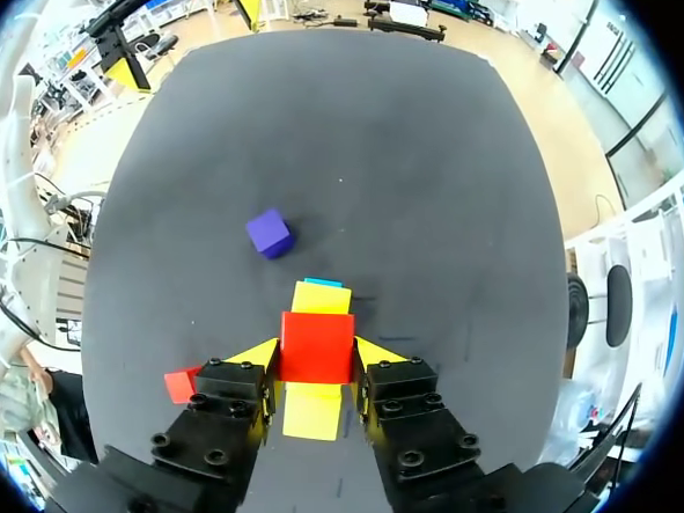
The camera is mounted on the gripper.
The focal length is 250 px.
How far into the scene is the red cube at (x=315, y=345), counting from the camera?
The red cube at (x=315, y=345) sits about 9.9 centimeters away.
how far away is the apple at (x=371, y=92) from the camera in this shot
This photo doesn't show any apple.
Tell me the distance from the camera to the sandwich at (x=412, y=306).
This photo doesn't show any sandwich.
